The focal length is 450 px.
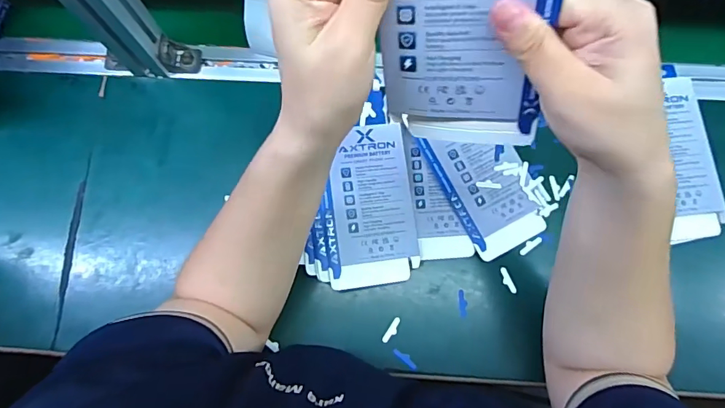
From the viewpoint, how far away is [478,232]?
449 millimetres

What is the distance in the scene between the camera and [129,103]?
496 millimetres

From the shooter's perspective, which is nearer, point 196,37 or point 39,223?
point 39,223

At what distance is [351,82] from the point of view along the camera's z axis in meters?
0.23

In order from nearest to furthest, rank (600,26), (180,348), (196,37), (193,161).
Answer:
(600,26), (180,348), (193,161), (196,37)

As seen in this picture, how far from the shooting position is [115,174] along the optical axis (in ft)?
1.58

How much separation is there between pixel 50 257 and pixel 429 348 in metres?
0.40

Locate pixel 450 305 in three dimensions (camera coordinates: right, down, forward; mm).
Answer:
(87, 100, 447)

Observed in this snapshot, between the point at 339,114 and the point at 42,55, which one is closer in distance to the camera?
the point at 339,114

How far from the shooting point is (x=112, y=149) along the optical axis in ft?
1.60

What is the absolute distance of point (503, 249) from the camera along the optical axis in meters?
0.45

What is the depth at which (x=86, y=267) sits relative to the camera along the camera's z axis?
1.510ft

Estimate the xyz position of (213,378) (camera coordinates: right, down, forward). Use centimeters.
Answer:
(-8.7, 10.1, 26.4)

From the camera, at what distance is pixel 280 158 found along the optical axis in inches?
10.80

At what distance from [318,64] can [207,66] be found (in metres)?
0.34

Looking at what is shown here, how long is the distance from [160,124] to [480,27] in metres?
0.38

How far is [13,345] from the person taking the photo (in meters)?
0.44

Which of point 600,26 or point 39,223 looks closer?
point 600,26

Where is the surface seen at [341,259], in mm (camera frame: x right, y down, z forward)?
(-19, 52, 428)

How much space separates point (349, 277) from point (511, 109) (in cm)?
23.1

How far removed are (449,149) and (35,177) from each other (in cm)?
44.0

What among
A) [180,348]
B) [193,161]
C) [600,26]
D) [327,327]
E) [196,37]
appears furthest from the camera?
[196,37]

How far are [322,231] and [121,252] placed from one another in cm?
21.3
